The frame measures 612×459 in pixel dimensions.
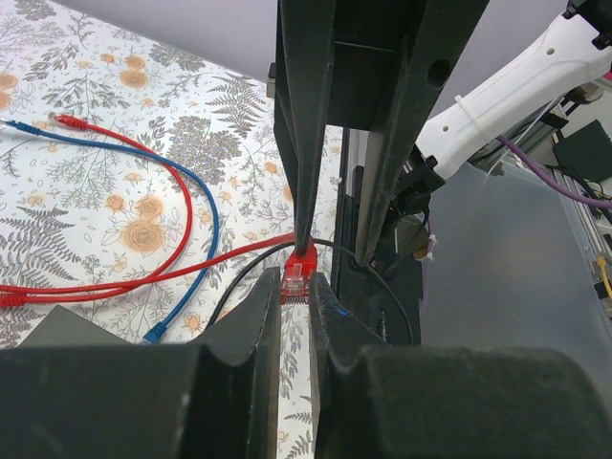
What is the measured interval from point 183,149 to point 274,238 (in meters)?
0.183

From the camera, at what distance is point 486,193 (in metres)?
0.721

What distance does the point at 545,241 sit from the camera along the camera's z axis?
0.705 m

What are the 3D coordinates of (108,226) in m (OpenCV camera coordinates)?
(-0.217, -0.008, 0.426)

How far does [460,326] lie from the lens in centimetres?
52.3

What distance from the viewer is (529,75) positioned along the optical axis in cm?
38.2

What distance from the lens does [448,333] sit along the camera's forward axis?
51.1 centimetres

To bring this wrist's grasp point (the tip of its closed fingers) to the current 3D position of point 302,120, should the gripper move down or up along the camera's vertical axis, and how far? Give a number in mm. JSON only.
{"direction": "up", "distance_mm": 61}

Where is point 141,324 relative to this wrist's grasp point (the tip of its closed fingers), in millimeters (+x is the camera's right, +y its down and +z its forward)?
(-159, 75, 231)

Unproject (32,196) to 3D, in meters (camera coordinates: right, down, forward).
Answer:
(-0.296, -0.041, 0.413)

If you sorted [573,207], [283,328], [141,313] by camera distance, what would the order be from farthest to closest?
[573,207] > [283,328] > [141,313]

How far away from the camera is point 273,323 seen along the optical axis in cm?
9.4

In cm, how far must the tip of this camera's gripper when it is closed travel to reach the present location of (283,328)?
29.6

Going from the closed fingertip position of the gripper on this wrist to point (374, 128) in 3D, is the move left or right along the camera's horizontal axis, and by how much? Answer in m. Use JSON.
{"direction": "right", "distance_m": 0.037}

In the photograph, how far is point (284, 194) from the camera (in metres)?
0.541

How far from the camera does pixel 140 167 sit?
1.582 ft

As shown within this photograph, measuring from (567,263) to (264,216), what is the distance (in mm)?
582

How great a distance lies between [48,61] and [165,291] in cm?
39.2

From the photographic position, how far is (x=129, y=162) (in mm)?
481

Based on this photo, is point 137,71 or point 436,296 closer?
point 436,296

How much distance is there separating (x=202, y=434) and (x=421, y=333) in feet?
1.631

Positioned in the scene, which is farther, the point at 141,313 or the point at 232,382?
the point at 141,313

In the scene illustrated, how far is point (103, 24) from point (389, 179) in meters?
0.666

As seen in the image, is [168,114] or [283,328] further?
[168,114]

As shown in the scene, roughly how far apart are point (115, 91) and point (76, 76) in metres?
0.056

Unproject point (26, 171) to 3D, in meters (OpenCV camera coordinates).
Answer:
(-0.313, -0.071, 0.426)

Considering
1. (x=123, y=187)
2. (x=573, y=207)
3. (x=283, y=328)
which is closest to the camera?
(x=283, y=328)
